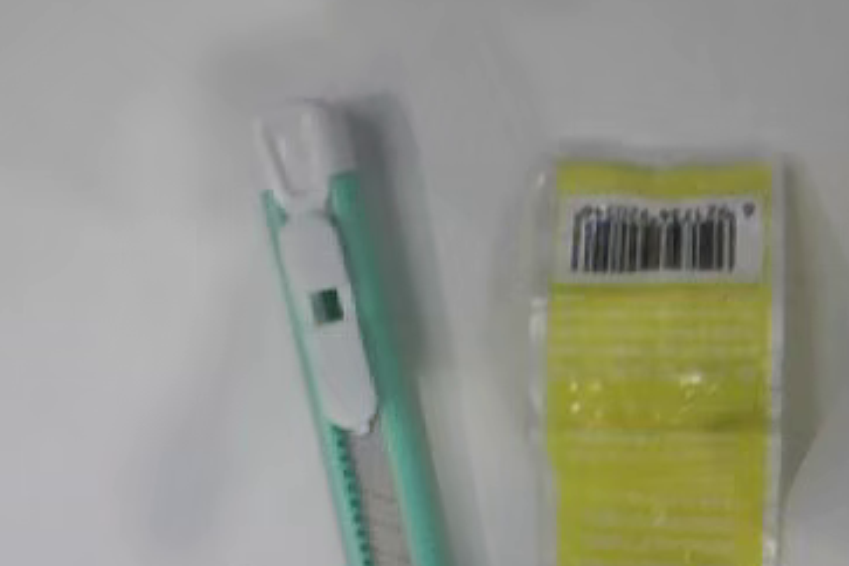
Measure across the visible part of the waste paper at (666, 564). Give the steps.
Actual span ≈ 3.5 cm
Endpoints: (555, 564), (772, 564)
Span in pixels = 772 − 555 = 217 px
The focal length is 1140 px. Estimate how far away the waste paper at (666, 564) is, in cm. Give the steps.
Depth = focal length × actual span / span in pixels = 1140 × 3.5 / 217 = 18.4 cm
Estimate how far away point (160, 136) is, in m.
0.191
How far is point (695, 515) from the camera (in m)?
0.178
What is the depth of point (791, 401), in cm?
18.4
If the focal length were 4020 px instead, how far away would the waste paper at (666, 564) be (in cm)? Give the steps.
Depth = focal length × actual span / span in pixels = 4020 × 3.5 / 217 = 64.8 cm
